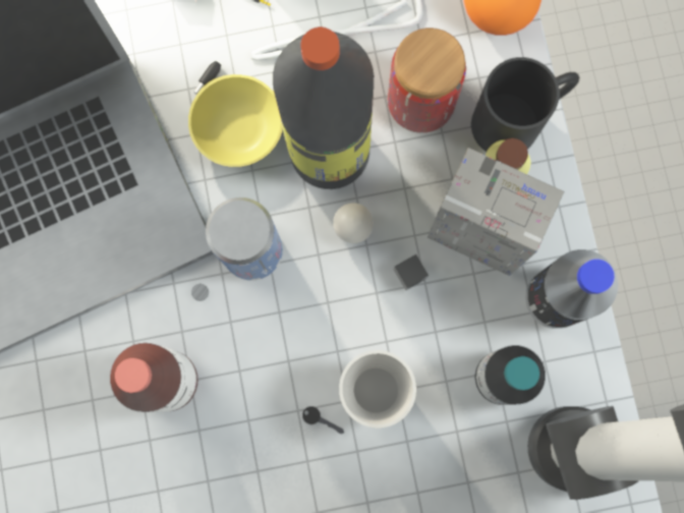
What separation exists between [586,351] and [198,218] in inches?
17.12

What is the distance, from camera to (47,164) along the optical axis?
3.440ft

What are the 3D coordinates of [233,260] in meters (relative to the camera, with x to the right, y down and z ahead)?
(-0.103, 0.003, 0.919)

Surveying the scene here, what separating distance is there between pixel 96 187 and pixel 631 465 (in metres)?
0.613

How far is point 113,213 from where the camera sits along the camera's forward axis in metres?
1.040

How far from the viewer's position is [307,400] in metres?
1.018

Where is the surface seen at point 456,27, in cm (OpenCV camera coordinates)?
(12.7, -25.4, 108.0)

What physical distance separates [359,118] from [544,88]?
0.818 feet

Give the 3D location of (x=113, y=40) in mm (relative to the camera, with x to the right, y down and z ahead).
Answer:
(-242, -229, 1019)

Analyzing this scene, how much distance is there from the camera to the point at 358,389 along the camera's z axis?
1015 mm

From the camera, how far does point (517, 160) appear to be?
3.098 feet

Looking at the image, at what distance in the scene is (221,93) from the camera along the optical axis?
105.7 cm

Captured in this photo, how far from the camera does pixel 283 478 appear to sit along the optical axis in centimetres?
100.6

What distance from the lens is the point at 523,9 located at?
3.330 feet

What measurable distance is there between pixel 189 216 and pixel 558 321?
0.400 m

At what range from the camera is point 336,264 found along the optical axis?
40.96 inches

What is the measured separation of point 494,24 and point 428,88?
145 millimetres
